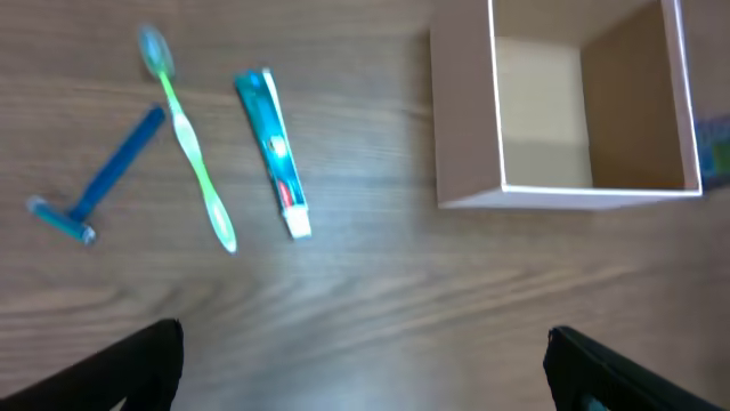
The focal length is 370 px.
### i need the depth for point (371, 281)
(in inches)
The depth is 12.7 in.

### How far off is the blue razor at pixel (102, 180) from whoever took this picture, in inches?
I'd estimate 10.9 in.

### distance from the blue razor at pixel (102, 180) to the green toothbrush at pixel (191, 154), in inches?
Estimated: 2.6 in.

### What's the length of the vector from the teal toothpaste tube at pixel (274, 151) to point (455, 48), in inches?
My estimate is 6.9 in.

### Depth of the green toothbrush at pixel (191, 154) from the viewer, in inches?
It's about 11.4 in away.

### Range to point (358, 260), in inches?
I'd estimate 12.7 in.

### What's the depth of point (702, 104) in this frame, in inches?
Maybe 17.8 in.

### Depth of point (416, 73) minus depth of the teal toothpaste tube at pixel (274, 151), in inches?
Just about 2.4 in.

